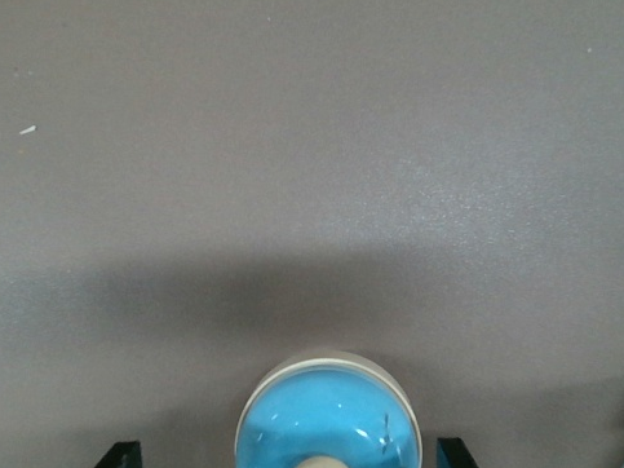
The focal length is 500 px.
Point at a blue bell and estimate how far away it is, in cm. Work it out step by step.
Location: (330, 460)
Opposite edges: (235, 453), (420, 453)
Span in the image = 420 − 235 = 185 px
Physical span ≈ 5.5 cm
Depth = focal length × physical span / span in the image = 500 × 5.5 / 185 = 14.9 cm
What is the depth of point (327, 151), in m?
0.176
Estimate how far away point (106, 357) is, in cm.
18.2
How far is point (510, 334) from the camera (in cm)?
17.3
